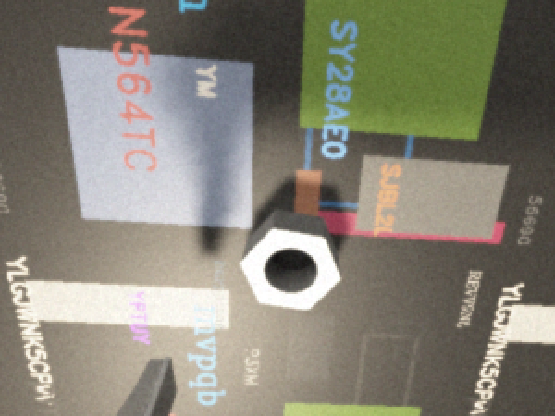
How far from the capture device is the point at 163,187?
0.130 meters

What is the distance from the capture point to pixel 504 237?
12.9cm

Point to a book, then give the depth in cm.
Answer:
[230,65], 11.6 cm

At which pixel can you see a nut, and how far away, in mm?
[285, 280], 133 mm

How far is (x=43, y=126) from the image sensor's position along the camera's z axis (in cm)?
12.5

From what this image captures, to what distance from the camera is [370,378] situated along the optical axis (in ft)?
0.496

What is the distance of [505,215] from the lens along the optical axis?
12.6 cm

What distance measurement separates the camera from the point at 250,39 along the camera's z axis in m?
0.114
